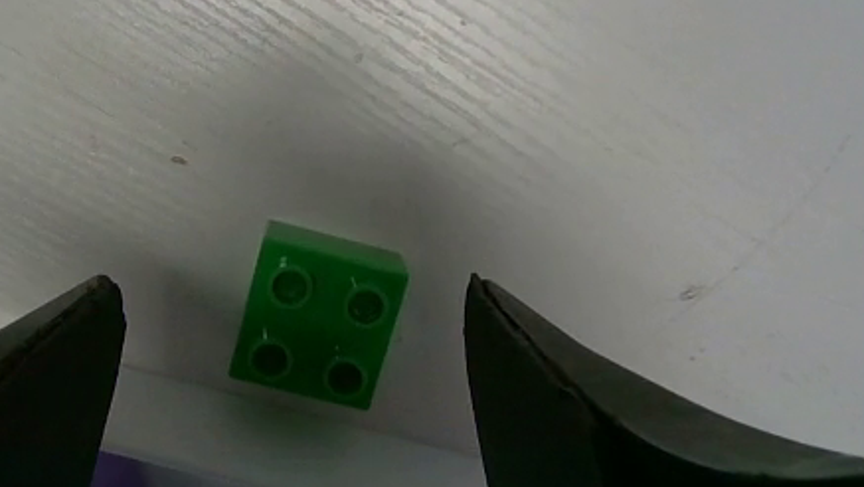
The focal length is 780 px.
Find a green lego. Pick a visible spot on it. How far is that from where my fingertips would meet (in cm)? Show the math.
Where the fingertips would meet: pixel (292, 295), depth ≈ 14.9 cm
Green lego: pixel (327, 295), depth ≈ 16.1 cm
Forward = object depth − fingertip depth = 16.1 − 14.9 = 1.2 cm
Right of the fingertips ≈ 0.7 cm
Down from the fingertips ≈ 0.1 cm
Distance = √(forward² + right² + down²) = √(1.2² + 0.7² + 0.1²) = 1.4 cm
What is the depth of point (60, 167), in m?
0.174
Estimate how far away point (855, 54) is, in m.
0.173
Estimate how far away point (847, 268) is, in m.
0.182
